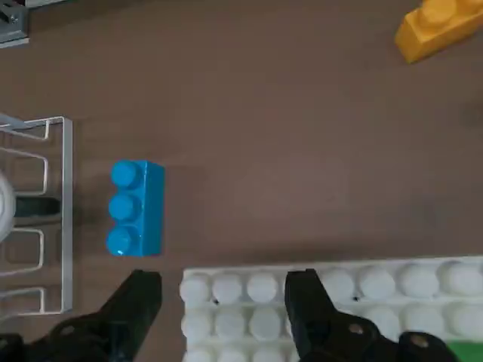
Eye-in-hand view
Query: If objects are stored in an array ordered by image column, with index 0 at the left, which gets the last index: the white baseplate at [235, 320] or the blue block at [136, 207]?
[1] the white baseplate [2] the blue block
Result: [1]
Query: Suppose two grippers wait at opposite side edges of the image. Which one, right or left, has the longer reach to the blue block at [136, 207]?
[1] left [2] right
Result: [2]
